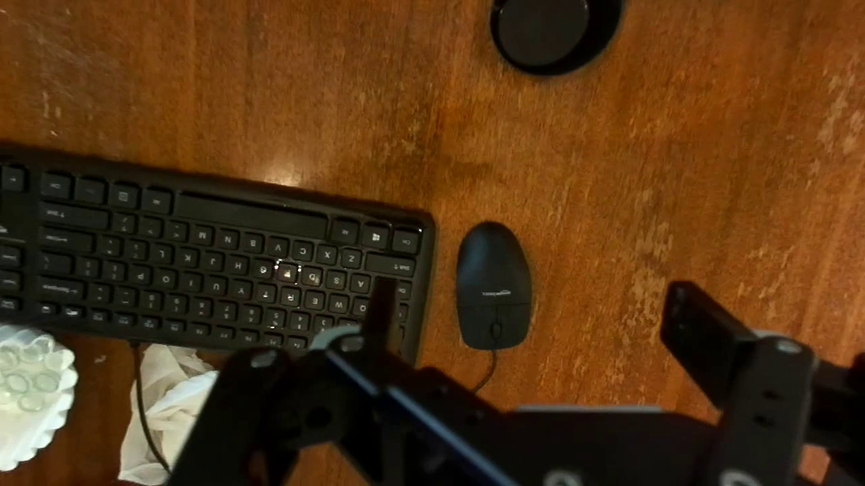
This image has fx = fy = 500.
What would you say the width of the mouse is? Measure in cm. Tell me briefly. Best guess: 6.1 centimeters.
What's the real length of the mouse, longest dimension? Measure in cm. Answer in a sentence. That's around 10.9 centimeters.
